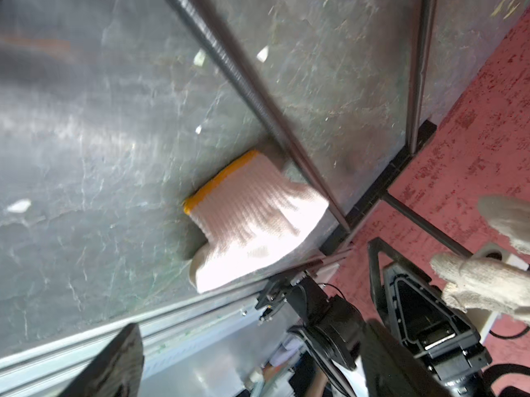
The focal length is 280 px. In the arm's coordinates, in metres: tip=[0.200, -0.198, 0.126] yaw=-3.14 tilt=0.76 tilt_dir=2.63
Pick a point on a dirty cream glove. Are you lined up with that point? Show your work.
Dirty cream glove: pixel (255, 213)
Spot straight below the gripper: (122, 152)
Error right in the image ≈ 0.063 m
Error up in the image ≈ -0.063 m
Image right, in the arm's axes = (cos(yaw), sin(yaw)) = (cos(-3.14), sin(-3.14)) = (-1.000, -0.002)
Image up, in the arm's axes = (-sin(yaw), cos(yaw)) = (0.002, -1.000)
Move = error right × image right + error up × image up = 0.063 × (-1.000, -0.002) + (-0.063) × (0.002, -1.000) = (-0.063, 0.063) m
Target = tip + move = (0.200, -0.198) + (-0.063, 0.063) = (0.137, -0.135) m
Length of the move = √((-0.063)² + 0.063²) = 0.089 m
Lined up (within 0.02 m)? 0.089 ≥ 0.02, so no
